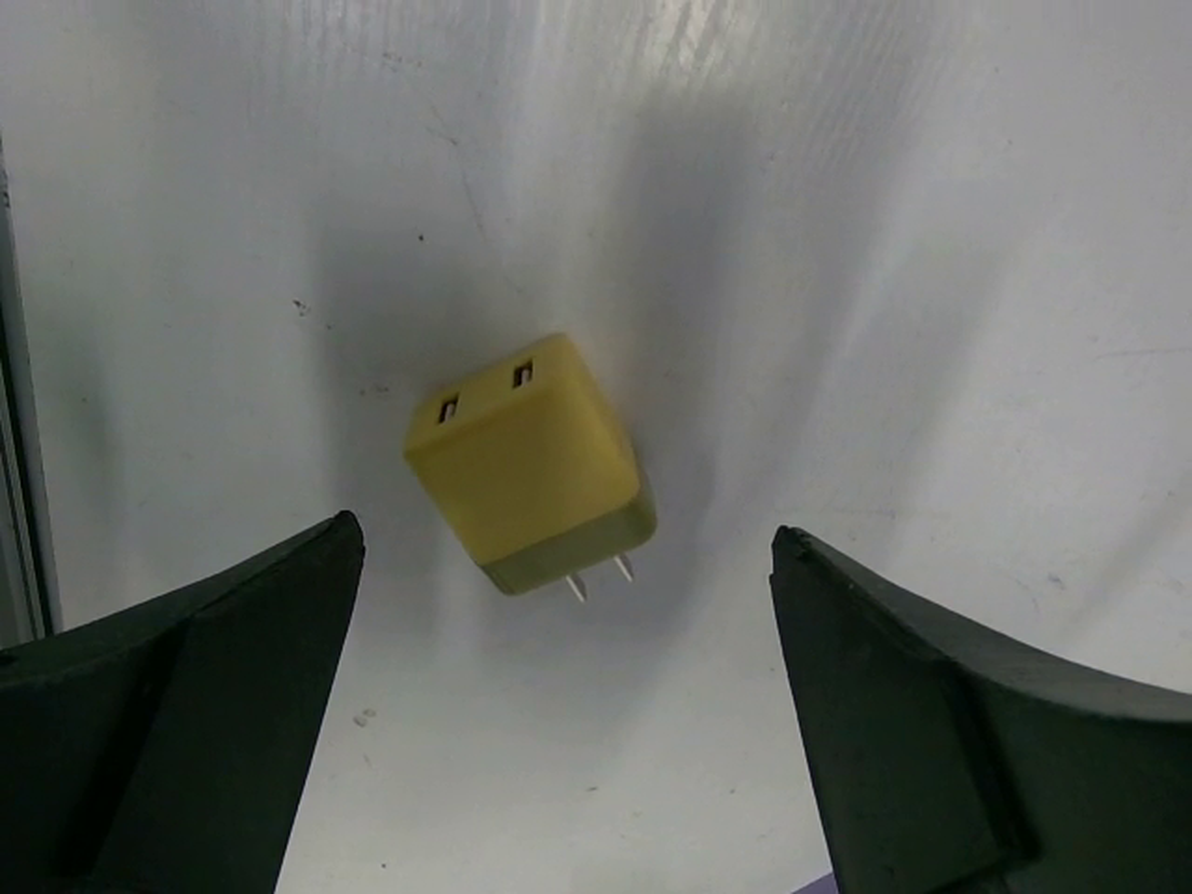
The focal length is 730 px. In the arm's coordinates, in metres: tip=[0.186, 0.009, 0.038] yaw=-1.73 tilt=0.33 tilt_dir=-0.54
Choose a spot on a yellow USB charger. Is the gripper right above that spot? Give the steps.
Yellow USB charger: at (518, 447)
Spot straight below the gripper: (562, 519)
Offset right in the picture ~ -0.009 m
Offset up in the picture ~ 0.017 m
Picture right, in the arm's axes = (cos(yaw), sin(yaw)) = (cos(-1.73), sin(-1.73)) = (-0.159, -0.987)
Picture up, in the arm's axes = (-sin(yaw), cos(yaw)) = (0.987, -0.159)
Move = offset right * picture right + offset up * picture up = -0.009 * (-0.159, -0.987) + 0.017 * (0.987, -0.159) = (0.018, 0.006) m
Goal = tip + move = (0.186, 0.009) + (0.018, 0.006) = (0.204, 0.015) m
Distance to move = sqrt(0.018**2 + 0.006**2) = 0.019 m
Lined up (within 0.02 m)? 0.019 < 0.02, so yes
